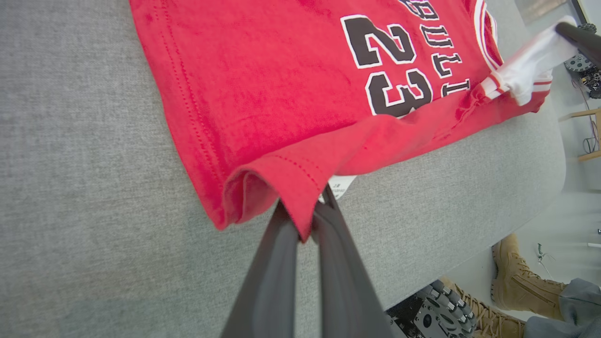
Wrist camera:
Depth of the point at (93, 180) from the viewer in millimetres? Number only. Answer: 108
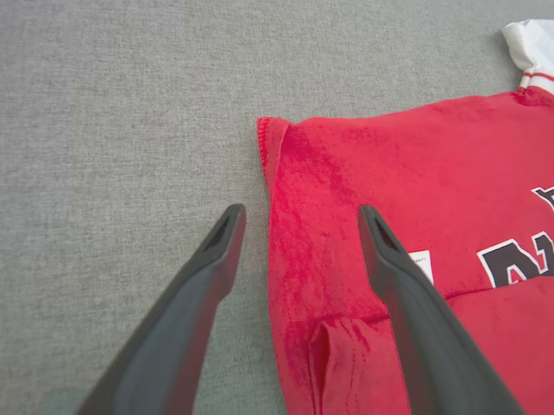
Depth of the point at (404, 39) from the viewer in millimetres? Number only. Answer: 211
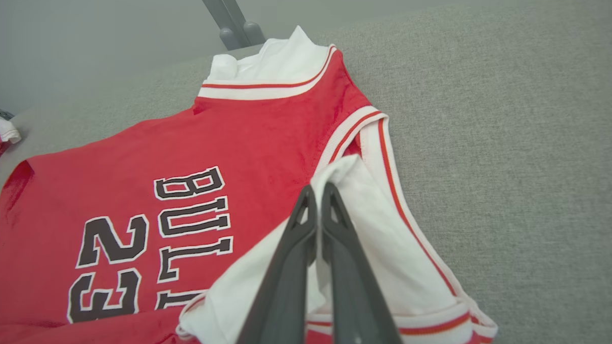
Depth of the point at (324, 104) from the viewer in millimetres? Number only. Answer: 209
